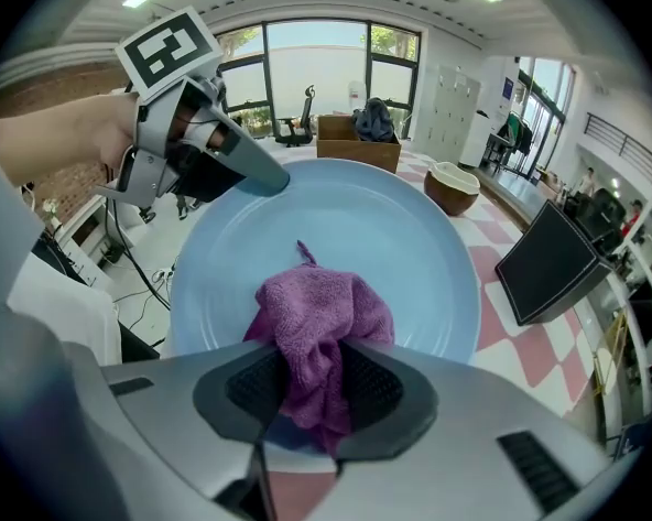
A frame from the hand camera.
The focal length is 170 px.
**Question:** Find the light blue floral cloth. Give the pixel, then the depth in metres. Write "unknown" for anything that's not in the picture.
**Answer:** unknown

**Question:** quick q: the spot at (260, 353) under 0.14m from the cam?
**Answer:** yes

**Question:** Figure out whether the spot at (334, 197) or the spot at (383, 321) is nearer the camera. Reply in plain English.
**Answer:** The spot at (383, 321) is closest.

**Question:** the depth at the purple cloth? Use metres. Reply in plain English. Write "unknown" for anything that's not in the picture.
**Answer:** Maybe 0.092m.

